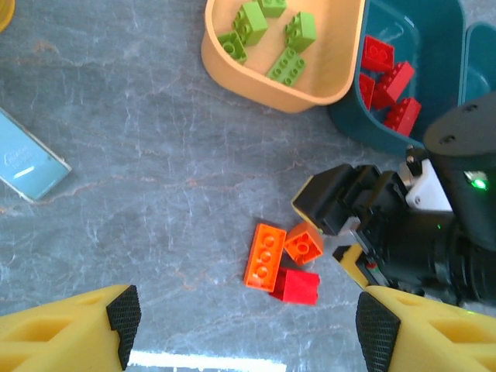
Q: A person faces the camera. To push the long orange brick at (265, 256) toward the pale blue card at (31, 167), which way should they slide it, their left or right?
A: right
Q: Suppose someone rolled the pale blue card at (31, 167) directly at the long orange brick at (265, 256). Would it head toward the left or right of the photo?
A: right
Q: Which has less clearance from the photo's bottom edge, the pale blue card at (31, 167) or the long orange brick at (265, 256)?
A: the long orange brick
Q: If the photo is cropped starting at the lower edge, would the pale blue card at (31, 167) be removed before the long orange brick at (265, 256)?
A: no
